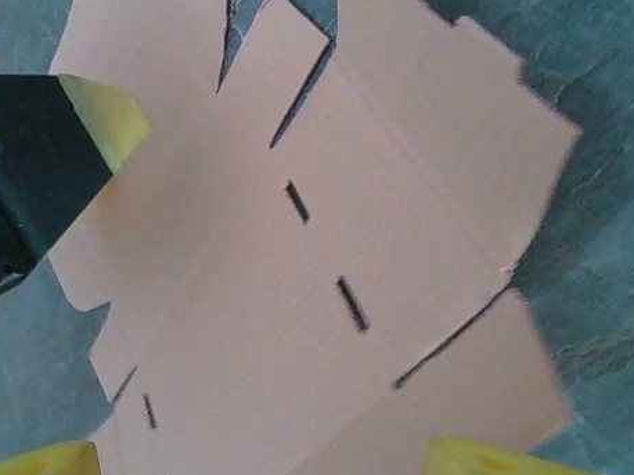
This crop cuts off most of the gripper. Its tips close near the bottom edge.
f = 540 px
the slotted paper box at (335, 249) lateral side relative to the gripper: right
